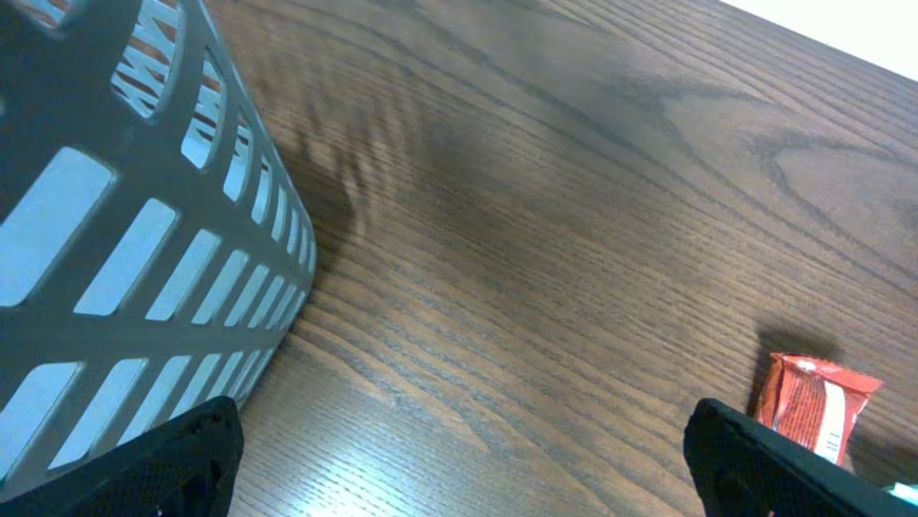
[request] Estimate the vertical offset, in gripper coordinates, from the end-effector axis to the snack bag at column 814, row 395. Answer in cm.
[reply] Move 10.1 cm down.
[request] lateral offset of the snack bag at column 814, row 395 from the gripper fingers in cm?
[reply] That's 18.8 cm right.
